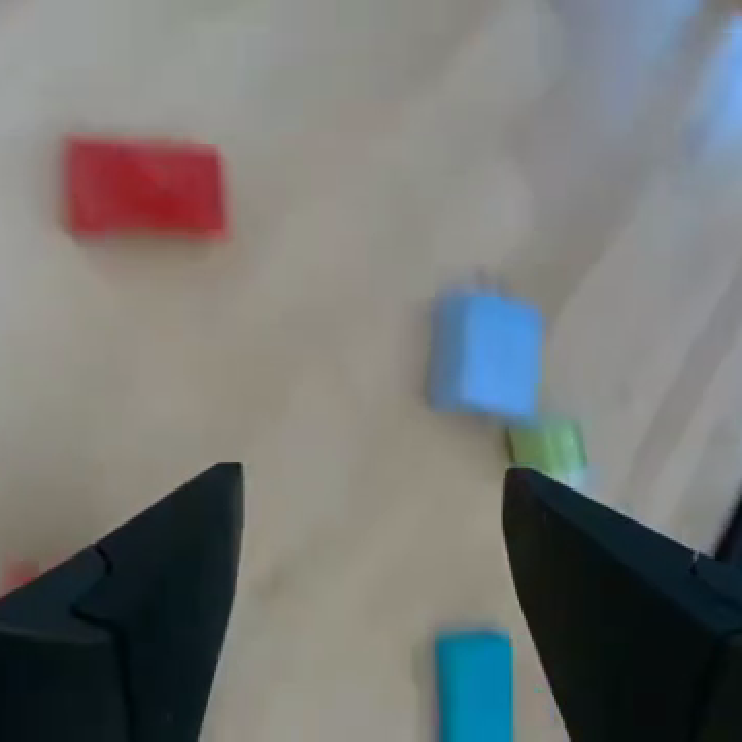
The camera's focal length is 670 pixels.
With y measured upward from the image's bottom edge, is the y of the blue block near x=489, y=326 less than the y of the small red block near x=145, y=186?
yes

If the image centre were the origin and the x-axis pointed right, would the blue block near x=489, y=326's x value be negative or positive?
positive

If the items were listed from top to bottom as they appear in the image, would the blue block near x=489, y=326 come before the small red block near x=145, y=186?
no

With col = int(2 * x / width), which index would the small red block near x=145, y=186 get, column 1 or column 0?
column 0

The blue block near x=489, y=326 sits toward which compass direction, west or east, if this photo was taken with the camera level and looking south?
west

